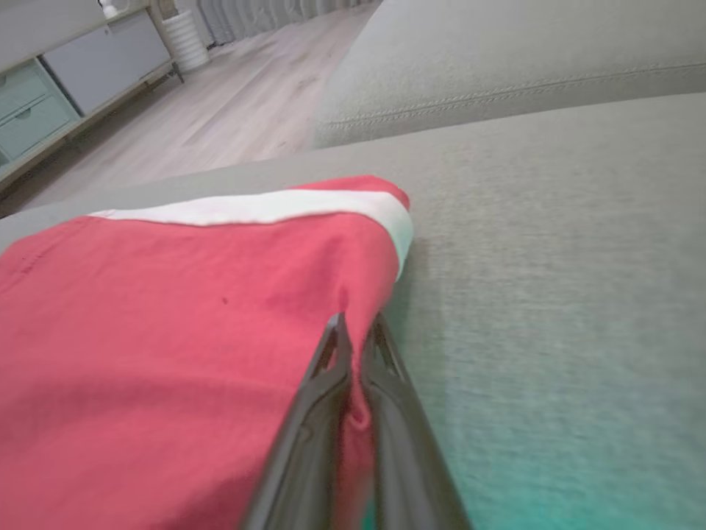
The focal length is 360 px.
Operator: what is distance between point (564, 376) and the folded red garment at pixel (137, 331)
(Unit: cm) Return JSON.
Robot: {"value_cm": 14.4}
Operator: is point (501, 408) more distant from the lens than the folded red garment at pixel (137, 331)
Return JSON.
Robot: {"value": false}
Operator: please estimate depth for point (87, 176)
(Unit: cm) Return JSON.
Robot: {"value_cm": 174.0}
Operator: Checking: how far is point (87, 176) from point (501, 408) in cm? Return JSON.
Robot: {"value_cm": 214.9}
